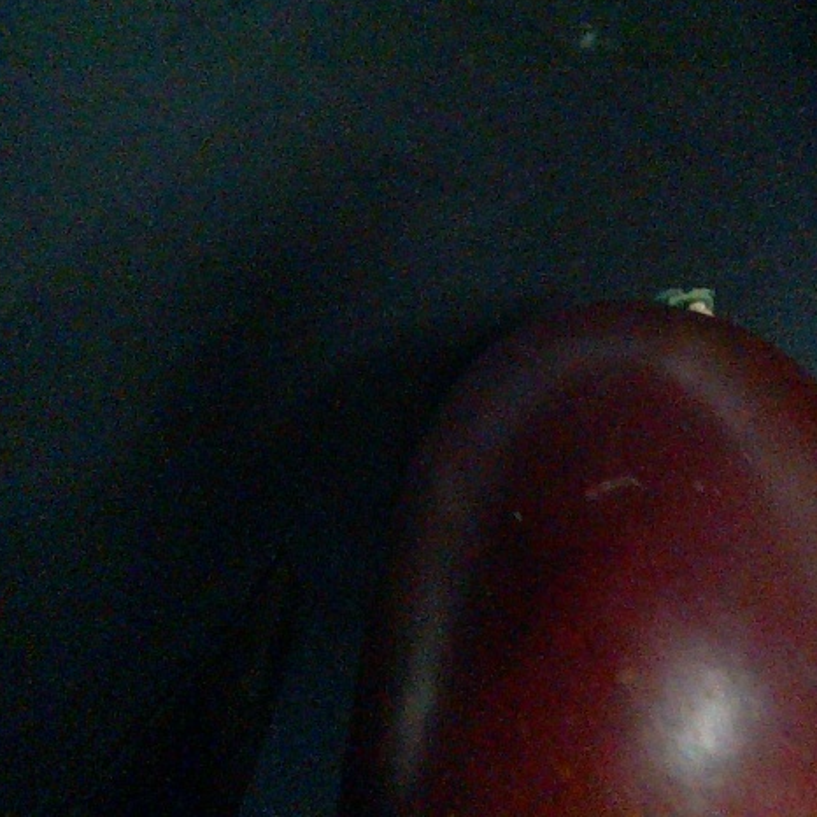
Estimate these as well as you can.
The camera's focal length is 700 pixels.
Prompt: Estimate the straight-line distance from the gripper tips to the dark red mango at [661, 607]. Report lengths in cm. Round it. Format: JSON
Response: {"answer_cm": 4}

